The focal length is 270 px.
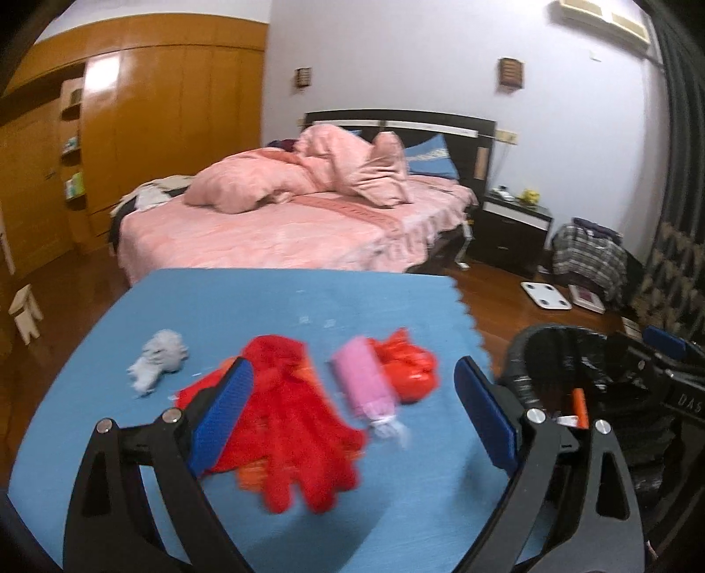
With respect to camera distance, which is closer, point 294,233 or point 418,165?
point 294,233

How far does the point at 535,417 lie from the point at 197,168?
344.7 centimetres

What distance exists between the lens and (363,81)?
2036 millimetres

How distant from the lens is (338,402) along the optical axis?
0.246m

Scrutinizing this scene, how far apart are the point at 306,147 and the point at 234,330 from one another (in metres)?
1.267

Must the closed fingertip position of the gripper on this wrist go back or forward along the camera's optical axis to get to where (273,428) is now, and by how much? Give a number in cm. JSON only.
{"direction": "forward", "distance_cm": 5.3}

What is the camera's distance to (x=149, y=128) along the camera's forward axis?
71.44 inches

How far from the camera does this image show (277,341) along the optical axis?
0.877ft

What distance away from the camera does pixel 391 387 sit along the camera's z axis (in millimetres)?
238

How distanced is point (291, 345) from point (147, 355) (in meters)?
0.169

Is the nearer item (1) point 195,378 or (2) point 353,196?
(1) point 195,378

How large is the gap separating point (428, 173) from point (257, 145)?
99.33 inches

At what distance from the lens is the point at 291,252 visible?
659 millimetres

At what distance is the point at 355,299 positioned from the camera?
0.401 meters

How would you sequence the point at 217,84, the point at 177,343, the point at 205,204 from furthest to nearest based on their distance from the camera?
1. the point at 217,84
2. the point at 205,204
3. the point at 177,343

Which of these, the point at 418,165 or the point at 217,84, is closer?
the point at 418,165

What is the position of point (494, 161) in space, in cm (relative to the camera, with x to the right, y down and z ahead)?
(108.7, -100.4, 174.3)

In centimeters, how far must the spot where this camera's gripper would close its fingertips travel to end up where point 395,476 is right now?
13.2

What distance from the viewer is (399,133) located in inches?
80.31

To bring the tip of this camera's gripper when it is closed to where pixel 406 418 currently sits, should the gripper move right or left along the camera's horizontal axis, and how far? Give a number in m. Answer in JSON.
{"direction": "right", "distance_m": 0.049}

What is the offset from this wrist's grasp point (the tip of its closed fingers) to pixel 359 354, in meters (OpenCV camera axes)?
(0.005, 0.028, 0.127)

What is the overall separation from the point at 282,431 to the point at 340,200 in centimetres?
105.7

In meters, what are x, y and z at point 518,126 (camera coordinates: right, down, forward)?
(1.246, -1.242, 1.500)

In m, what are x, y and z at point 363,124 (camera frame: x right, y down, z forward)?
(0.080, -1.552, 2.203)

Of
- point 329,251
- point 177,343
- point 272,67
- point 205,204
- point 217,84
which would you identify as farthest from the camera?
point 272,67

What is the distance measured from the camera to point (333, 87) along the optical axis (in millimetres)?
2239

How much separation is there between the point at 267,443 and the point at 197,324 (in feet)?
0.741
